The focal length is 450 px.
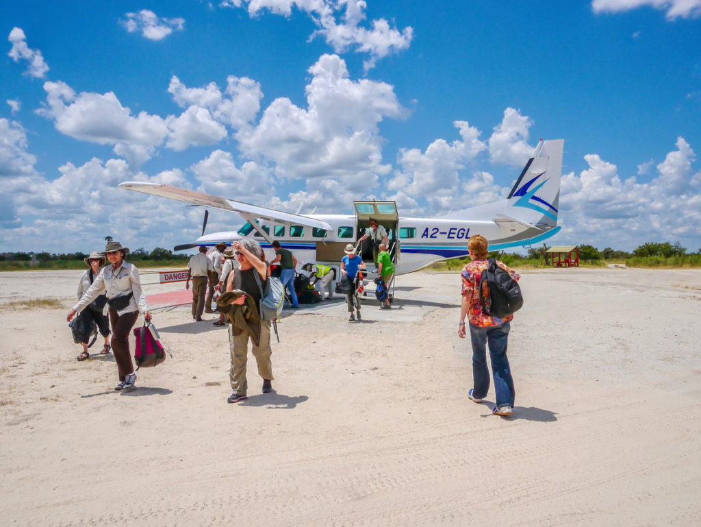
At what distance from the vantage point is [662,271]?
3031cm

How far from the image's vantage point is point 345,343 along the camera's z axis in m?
8.20

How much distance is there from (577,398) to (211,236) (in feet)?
45.4

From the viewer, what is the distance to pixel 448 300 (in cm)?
1502

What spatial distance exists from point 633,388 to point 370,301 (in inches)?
371

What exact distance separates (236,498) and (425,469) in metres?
1.43

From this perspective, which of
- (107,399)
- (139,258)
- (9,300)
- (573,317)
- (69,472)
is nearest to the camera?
(69,472)

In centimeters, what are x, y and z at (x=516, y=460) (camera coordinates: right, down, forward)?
(134, 159, 364)

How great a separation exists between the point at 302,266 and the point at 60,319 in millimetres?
7634

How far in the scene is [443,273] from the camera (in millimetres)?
35000

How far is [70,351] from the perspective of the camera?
7.54 m

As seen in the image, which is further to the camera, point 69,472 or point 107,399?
point 107,399

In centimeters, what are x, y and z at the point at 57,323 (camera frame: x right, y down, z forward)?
(-666, 135, 1024)

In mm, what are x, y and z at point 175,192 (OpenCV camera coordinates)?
(-4572, -1861, 11773)

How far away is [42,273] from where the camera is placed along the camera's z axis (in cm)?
3650

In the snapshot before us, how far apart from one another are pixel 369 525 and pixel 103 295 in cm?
575

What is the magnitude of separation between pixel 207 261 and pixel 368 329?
408 centimetres

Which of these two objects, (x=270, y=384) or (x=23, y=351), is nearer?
(x=270, y=384)

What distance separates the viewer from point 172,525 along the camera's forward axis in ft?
9.15

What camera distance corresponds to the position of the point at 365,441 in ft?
13.3

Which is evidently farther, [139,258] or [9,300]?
[139,258]

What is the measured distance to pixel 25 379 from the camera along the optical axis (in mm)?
5910

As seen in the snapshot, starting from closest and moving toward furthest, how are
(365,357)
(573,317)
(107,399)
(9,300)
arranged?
(107,399) < (365,357) < (573,317) < (9,300)
